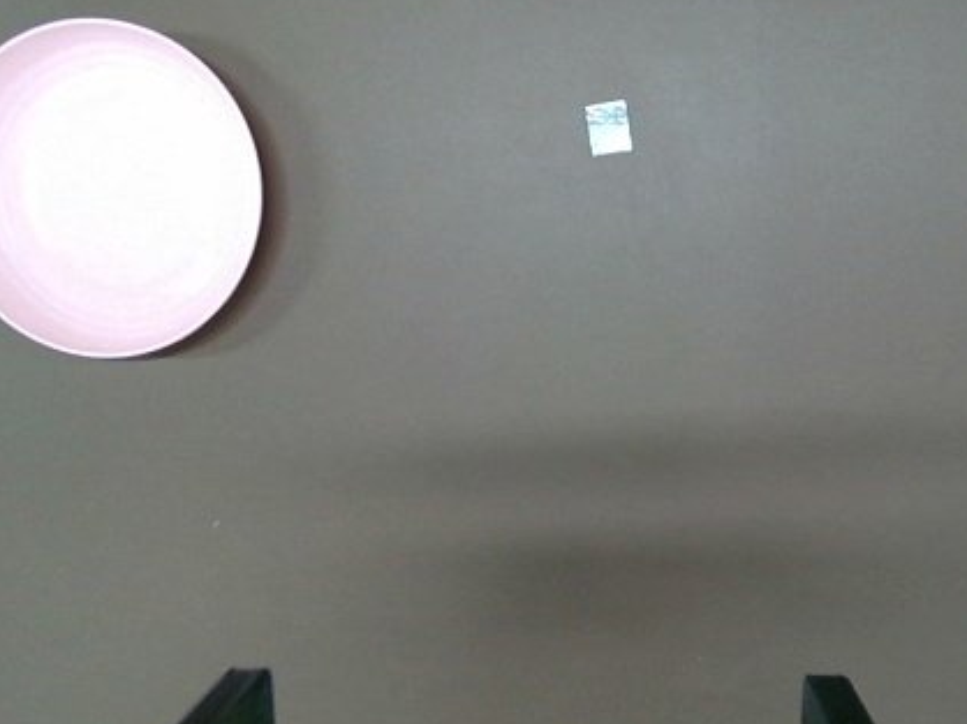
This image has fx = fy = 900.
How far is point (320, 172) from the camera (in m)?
0.541
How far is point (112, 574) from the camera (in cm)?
57.9
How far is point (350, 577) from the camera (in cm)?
57.0
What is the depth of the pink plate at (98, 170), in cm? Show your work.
True span ≈ 19.7 cm
Edges: (98, 19), (98, 357)
Span in pixels = 357 - 19 = 338 px
Distance from the camera = focal length × true span / span in pixels = 900 × 19.7 / 338 = 52.5 cm
